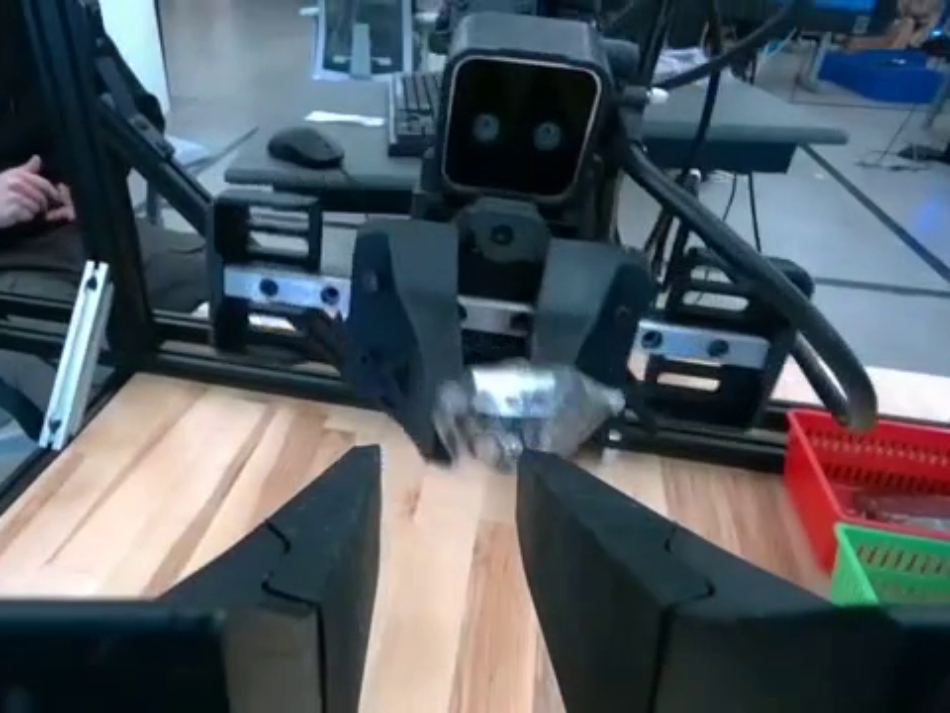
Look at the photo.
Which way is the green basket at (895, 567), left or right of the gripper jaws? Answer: The answer is right.
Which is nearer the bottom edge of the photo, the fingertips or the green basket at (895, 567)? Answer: The green basket at (895, 567) is closer to the bottom edge than the fingertips.
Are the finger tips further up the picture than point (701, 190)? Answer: No.
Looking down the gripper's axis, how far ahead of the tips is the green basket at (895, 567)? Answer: The green basket at (895, 567) is 21.4 centimeters ahead.
